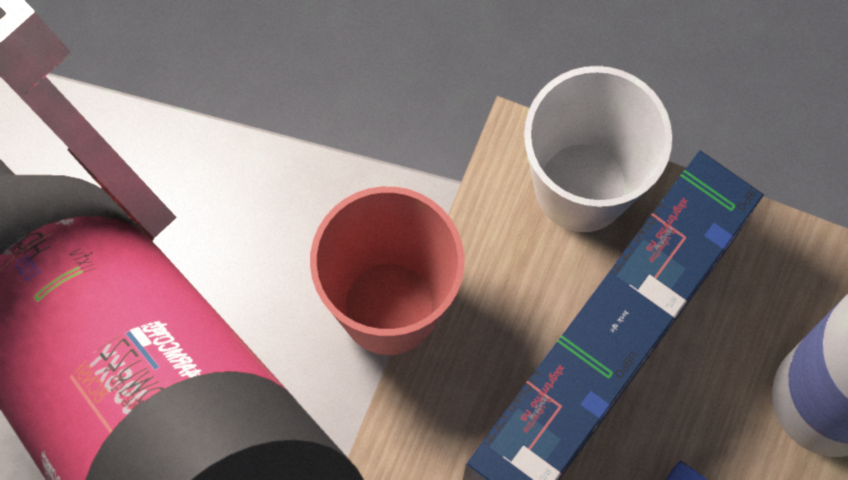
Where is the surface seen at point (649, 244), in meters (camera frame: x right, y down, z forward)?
(0.104, 0.002, 0.844)

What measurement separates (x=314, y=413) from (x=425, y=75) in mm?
788

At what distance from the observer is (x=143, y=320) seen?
0.564m

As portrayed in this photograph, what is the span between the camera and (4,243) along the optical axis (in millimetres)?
617

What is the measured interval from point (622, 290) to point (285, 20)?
0.885 metres

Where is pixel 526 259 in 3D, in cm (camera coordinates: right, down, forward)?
(5.2, 1.0, 92.5)

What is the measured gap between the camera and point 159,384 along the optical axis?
535 mm

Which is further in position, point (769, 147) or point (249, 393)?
point (769, 147)

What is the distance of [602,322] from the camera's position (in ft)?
2.737

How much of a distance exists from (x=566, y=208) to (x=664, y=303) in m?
0.071

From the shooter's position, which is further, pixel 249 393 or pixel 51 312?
pixel 51 312

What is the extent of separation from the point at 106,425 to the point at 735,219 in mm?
399

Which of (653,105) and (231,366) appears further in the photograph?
(653,105)

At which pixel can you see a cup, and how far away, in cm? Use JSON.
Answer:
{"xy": [595, 145], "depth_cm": 93.6}

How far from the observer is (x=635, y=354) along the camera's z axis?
32.69 inches

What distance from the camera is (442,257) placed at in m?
0.866

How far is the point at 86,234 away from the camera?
2.007 ft

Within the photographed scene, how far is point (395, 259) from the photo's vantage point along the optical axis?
2.999 feet
